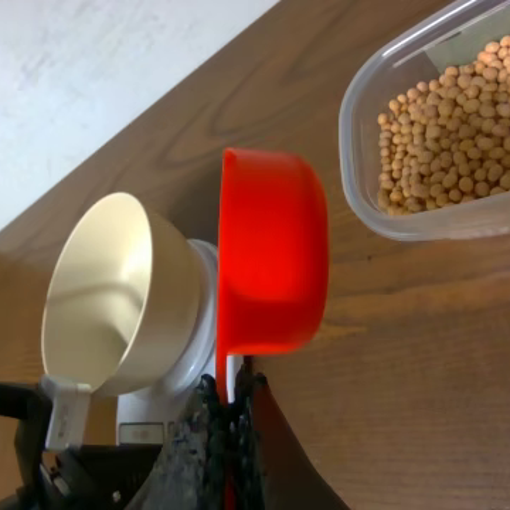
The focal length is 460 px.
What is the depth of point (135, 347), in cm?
30.2
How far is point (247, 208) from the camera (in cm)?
9.2
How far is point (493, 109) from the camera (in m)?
0.22
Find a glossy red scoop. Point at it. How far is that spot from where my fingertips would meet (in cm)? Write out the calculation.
Where the fingertips would meet: pixel (214, 421), depth ≈ 9.5 cm
Glossy red scoop: pixel (274, 250), depth ≈ 9.1 cm
Forward = object depth - fingertip depth = 9.1 - 9.5 = -0.4 cm
Right of the fingertips ≈ 1.2 cm
Down from the fingertips ≈ -3.5 cm
Straight-line distance = √(forward² + right² + down²) = √((-0.4)² + 1.2² + (-3.5)²) = 3.7 cm
